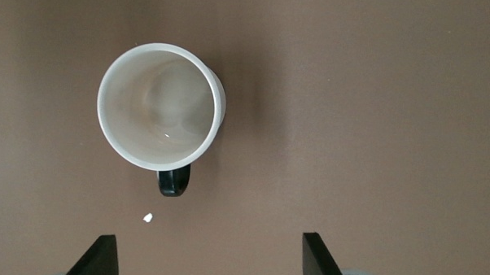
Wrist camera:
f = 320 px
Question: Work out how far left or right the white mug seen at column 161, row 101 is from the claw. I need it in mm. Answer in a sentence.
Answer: Lining my fingers up with the white mug seen at column 161, row 101 takes a sideways move of 58 mm left.

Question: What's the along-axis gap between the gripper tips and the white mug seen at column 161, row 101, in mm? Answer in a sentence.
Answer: The white mug seen at column 161, row 101 lies ahead of the gripper tips, along the gripper axis, by 164 mm.

